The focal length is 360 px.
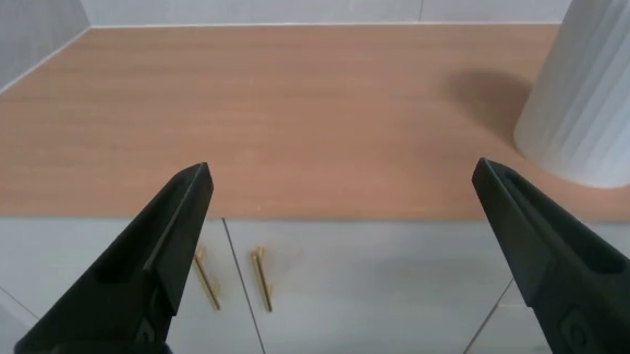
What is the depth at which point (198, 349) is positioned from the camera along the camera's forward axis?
76.3 centimetres

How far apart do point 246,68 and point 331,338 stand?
554 mm

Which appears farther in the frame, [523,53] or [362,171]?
[523,53]

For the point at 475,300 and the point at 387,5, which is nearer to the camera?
the point at 475,300

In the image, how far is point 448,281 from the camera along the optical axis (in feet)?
1.729

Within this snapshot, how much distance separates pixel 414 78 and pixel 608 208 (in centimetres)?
35.9

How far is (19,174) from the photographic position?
456 millimetres

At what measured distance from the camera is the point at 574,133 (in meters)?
0.401

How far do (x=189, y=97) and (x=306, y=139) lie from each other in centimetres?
23.4

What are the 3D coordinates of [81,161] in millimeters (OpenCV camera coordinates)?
(-313, -20, 474)

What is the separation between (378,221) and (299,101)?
0.271 m

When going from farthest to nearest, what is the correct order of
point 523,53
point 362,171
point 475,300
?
1. point 523,53
2. point 475,300
3. point 362,171

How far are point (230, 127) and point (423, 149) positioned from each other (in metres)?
0.278

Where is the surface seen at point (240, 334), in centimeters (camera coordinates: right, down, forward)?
(-14.8, 31.3, 69.0)

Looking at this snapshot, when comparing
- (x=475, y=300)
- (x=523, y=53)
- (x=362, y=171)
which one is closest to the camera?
(x=362, y=171)

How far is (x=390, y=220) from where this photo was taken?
1.306ft

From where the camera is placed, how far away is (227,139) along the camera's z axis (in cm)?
50.5

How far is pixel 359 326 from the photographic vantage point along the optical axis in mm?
652

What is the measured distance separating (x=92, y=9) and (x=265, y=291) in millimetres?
783

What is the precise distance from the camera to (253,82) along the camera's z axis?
2.082 feet

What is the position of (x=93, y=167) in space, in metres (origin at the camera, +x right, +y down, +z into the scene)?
(-0.292, -0.013, 0.466)

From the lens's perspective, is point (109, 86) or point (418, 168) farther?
point (109, 86)

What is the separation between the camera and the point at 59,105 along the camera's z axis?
58.7 centimetres
